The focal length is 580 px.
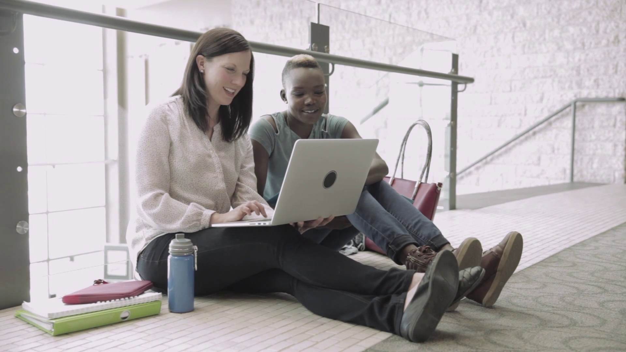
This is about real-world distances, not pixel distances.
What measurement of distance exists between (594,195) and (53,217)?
14.0ft

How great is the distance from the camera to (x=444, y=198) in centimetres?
369

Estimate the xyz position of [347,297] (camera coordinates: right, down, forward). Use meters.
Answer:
(0.08, 0.29, 1.39)

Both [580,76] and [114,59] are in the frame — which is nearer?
[114,59]

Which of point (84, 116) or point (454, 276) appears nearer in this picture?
point (454, 276)

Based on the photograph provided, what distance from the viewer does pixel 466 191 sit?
667 cm

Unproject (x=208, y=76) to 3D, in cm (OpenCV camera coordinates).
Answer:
(-28, -27, 158)

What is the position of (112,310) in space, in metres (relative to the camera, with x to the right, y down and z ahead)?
(-0.48, 0.32, 1.39)

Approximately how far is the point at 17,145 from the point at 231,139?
0.55 m

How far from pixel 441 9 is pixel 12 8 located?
19.3 feet

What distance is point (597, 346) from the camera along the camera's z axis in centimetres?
126

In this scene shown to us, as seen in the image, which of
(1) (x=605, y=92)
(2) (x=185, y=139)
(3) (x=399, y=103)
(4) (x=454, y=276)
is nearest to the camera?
(4) (x=454, y=276)

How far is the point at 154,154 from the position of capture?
147 cm

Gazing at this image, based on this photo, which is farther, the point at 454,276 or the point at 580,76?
the point at 580,76

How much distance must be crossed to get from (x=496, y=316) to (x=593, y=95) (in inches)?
200

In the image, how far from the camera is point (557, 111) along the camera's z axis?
601 cm

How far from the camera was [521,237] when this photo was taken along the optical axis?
1.59m

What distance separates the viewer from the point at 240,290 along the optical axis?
171 centimetres

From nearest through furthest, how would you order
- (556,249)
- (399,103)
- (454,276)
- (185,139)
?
(454,276)
(185,139)
(556,249)
(399,103)

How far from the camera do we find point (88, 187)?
1658 mm

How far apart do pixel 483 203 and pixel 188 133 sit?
2.99 meters

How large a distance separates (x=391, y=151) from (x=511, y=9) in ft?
13.2

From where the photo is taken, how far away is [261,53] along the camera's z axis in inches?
86.2
